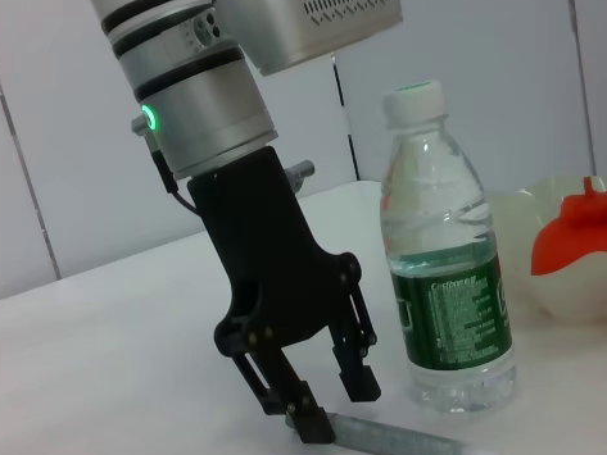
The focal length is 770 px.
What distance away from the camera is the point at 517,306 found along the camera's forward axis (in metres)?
0.54

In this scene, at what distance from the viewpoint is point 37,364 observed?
65.6cm

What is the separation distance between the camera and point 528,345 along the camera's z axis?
0.49 meters

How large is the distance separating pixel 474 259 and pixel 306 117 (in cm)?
64.7

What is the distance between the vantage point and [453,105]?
0.85 m

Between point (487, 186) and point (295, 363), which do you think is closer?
point (295, 363)

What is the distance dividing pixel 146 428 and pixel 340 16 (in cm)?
30.0

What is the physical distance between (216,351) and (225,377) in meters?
0.05

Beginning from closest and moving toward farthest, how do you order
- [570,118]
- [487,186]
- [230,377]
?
[230,377] < [570,118] < [487,186]

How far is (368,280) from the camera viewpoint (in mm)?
677

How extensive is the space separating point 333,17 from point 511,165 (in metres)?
0.53

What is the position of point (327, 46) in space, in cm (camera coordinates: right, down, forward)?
(1.0, -7.6, 32.3)

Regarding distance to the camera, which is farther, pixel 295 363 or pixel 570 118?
pixel 570 118

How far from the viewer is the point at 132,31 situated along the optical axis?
0.35 metres

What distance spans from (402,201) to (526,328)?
6.47 inches

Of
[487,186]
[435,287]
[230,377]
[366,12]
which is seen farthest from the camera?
[487,186]

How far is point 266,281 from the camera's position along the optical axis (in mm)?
372

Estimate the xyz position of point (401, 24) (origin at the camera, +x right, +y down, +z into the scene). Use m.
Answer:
(0.112, -0.234, 0.884)

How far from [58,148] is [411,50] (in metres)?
0.41

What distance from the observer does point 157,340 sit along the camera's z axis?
64.9cm

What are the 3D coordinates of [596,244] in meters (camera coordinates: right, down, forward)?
(0.189, 0.011, 0.499)

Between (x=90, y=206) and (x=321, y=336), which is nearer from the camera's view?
(x=321, y=336)

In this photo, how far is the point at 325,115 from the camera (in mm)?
1039
